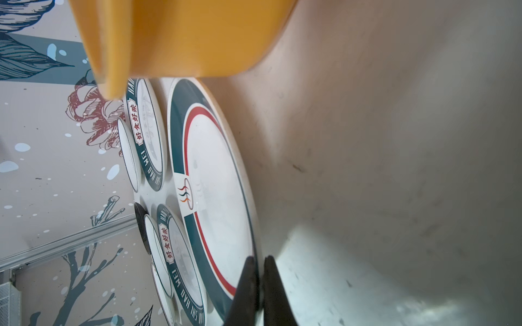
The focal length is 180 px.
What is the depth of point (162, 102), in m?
0.240
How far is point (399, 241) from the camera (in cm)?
7.0
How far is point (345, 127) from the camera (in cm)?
7.5
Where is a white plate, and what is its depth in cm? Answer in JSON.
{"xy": [134, 179], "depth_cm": 49.9}
